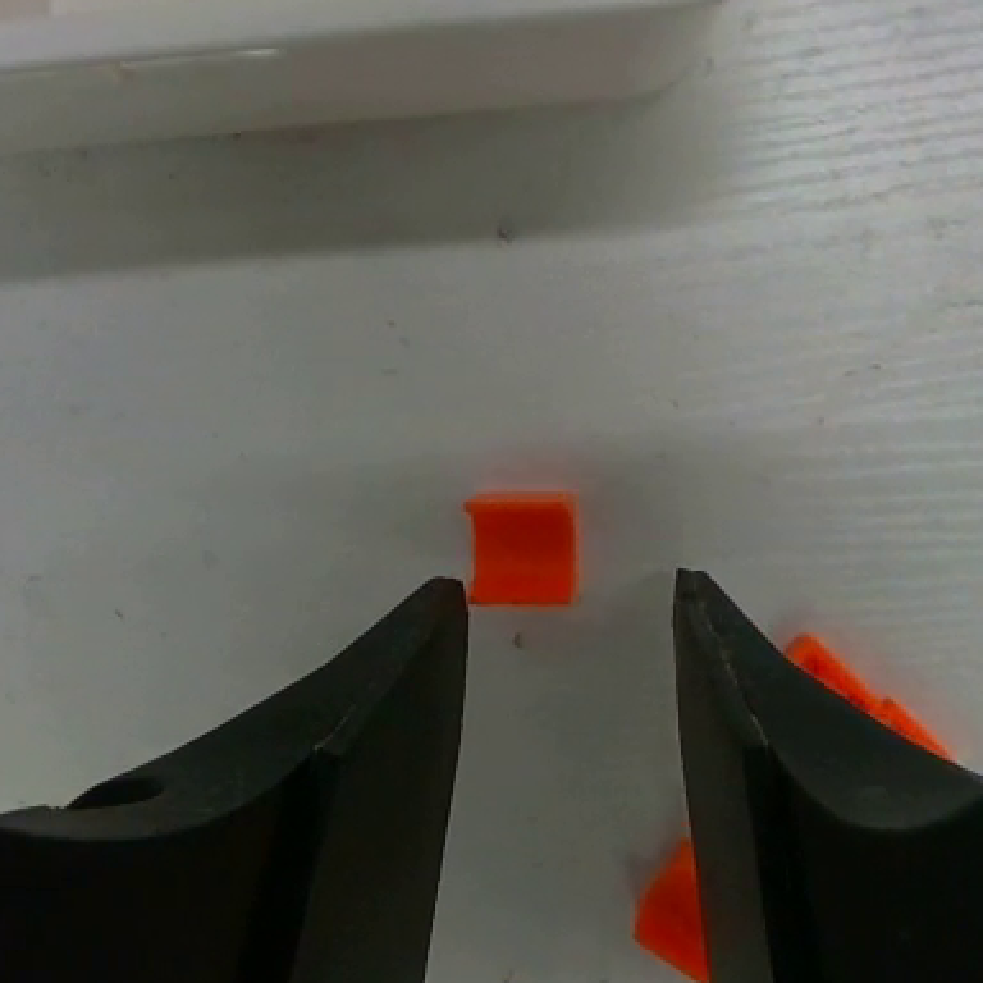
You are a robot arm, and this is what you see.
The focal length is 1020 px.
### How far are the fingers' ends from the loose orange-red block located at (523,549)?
1.3 cm

